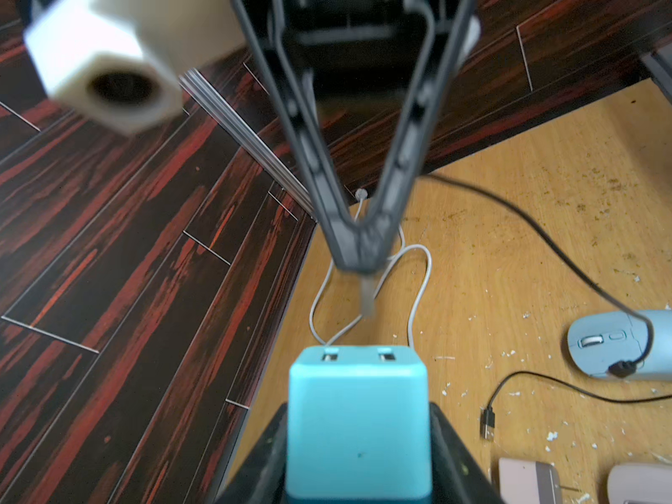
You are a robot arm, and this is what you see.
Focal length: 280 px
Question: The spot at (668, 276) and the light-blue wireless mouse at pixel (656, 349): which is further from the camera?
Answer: The spot at (668, 276).

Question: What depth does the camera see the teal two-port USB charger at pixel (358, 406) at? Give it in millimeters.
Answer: Approximately 66 millimeters.

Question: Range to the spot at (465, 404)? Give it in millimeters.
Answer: Approximately 318 millimeters.

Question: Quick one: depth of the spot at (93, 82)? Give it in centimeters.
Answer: Approximately 8.8 centimeters.

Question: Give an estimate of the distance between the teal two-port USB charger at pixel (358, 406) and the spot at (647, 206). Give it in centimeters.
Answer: Approximately 43.7 centimeters.

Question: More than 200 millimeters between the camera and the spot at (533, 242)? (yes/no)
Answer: Yes.

